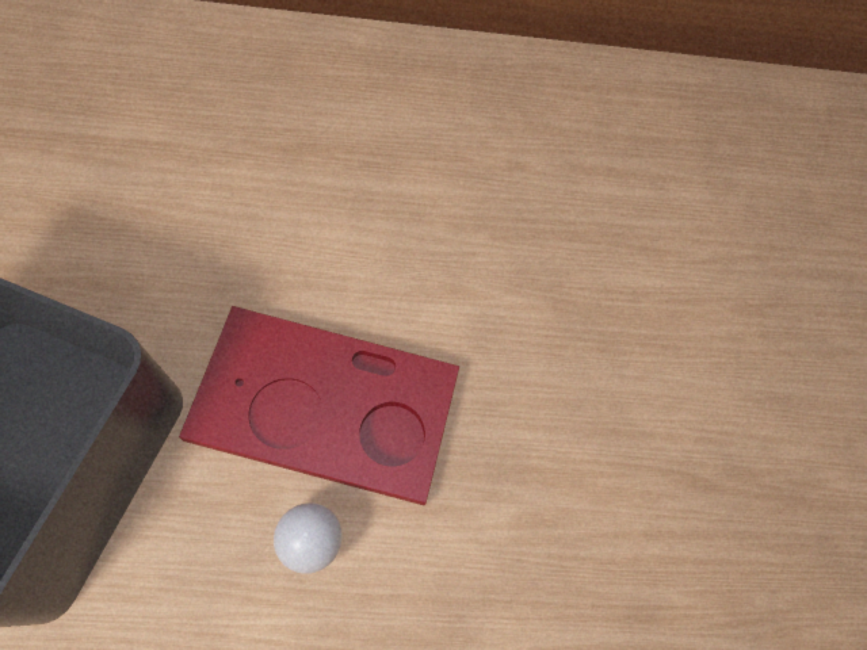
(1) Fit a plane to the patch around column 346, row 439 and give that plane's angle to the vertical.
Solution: roughly 90°
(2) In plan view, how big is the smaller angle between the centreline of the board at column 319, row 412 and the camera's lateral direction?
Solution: roughly 14°
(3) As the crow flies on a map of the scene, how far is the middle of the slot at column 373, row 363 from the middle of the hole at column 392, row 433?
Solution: roughly 0.05 m
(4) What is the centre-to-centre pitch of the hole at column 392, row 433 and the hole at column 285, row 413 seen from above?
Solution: roughly 0.07 m
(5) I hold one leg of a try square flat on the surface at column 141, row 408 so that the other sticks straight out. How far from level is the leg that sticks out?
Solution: roughly 0°
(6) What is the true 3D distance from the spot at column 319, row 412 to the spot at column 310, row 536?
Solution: roughly 0.09 m
